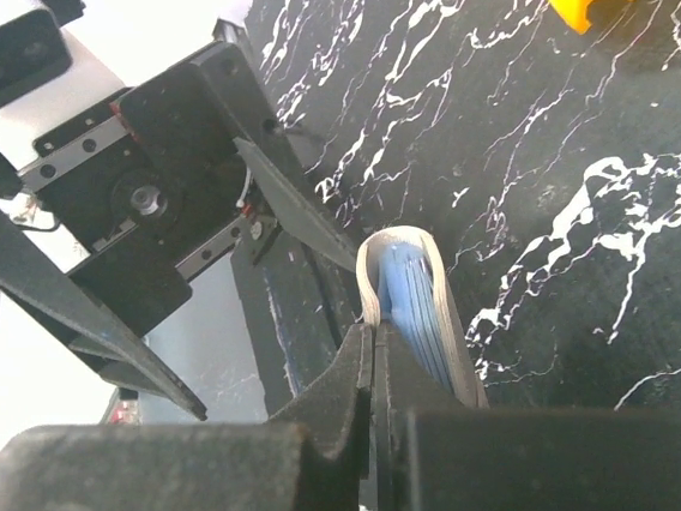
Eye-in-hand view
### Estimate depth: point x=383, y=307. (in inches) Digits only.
5.9

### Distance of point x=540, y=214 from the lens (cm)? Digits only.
27.7

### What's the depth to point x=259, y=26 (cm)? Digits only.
66.5

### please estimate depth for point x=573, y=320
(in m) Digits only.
0.251

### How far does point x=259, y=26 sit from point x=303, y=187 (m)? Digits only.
0.494

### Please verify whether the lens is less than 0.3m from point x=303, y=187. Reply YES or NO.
YES

